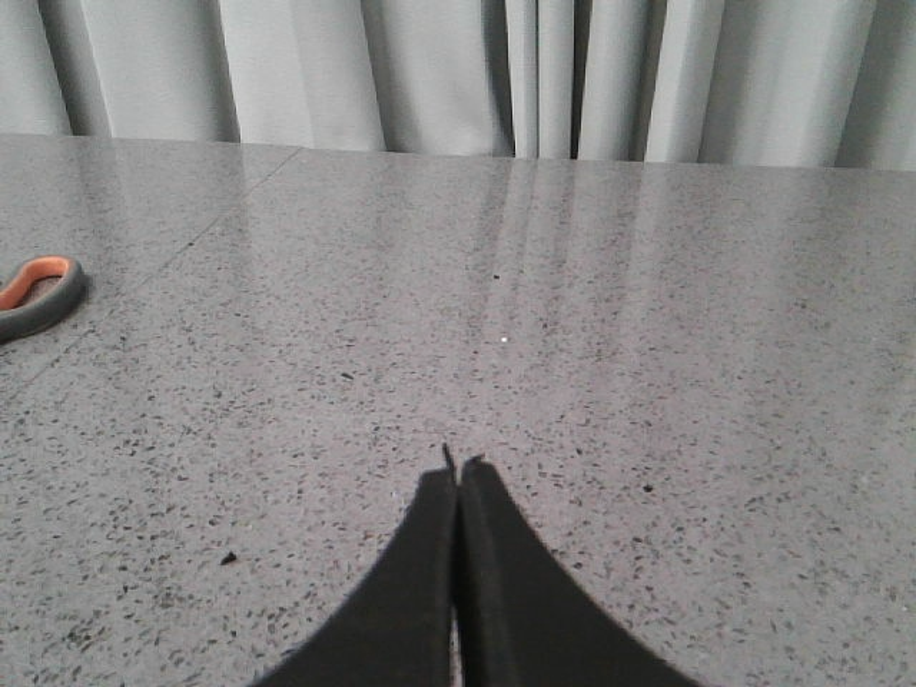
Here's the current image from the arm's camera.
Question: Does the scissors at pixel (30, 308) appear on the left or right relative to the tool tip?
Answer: Left, judging by the image.

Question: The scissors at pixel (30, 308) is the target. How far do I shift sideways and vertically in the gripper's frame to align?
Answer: Move 19.1 cm left and 3.2 cm down.

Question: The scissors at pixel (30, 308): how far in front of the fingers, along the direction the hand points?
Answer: 20.4 cm ahead.

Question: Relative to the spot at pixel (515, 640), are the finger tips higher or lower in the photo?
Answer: The finger tips are higher in the photo.

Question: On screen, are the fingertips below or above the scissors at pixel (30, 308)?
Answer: The fingertips appear below the scissors at pixel (30, 308) in the picture.

